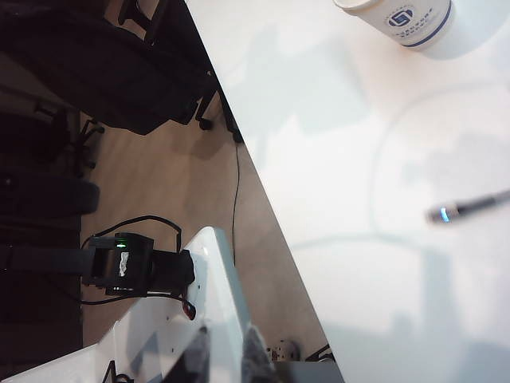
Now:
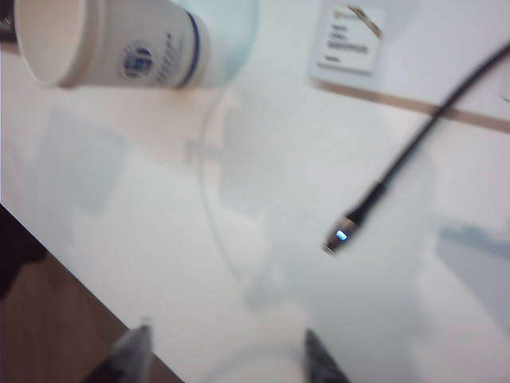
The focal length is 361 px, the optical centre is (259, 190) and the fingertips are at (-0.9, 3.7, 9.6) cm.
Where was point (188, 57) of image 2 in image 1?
[431, 29]
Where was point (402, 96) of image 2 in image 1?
out of view
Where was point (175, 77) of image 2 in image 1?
[413, 38]
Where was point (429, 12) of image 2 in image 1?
out of view
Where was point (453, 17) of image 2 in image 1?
out of view
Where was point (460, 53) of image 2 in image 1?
out of view
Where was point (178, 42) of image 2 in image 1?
[432, 16]
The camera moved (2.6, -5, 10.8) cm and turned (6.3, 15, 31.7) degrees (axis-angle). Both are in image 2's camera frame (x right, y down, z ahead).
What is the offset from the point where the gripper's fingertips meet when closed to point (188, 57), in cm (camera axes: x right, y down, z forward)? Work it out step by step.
In image 1: (431, 29)
Lens distortion: small
Corrected for the turn = (431, 29) rotated by (-6.3, -15, -31.7) degrees = (238, 45)
Parallax in x = 238 - 188 = 50 px
Pixels from centre = 238 - 259 = -21 px
Depth = (focal length * move right - pixels from centre * move ahead) / parallax = (361 * 2.6 - (-21) * 10.8) / 50 = (938.6 - (-226.8)) / 50 = 1165.4 / 50 = 23.3 cm
Right of the camera = (x - centre x) * depth / focal length = (188 - 259) * 23.3 / 361 = -4.6 cm
Down from the camera = (y - centre y) * depth / focal length = (57 - 190) * 23.3 / 361 = -8.6 cm
Offset = (right, down, depth) - fingertips = (-4.6, -8.6, 23.3) - (-0.9, 3.7, 9.6) = (-3.7, -12.3, 13.7) cm
Is that point where the fingertips would close? no
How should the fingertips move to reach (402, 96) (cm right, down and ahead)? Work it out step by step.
In image 1: out of view, so can't triangulate
Depth by eye: about 17.4 cm
Right of the camera = (x - centre x) * depth / focal length = (402 - 259) * 17.4 / 361 = 6.9 cm
Down from the camera = (y - centre y) * depth / focal length = (96 - 190) * 17.4 / 361 = -4.5 cm
Offset = (right, down, depth) - fingertips = (6.9, -4.5, 17.4) - (-0.9, 3.7, 9.6) = (7.8, -8.2, 7.8) cm
Is that point where the fingertips would close? no
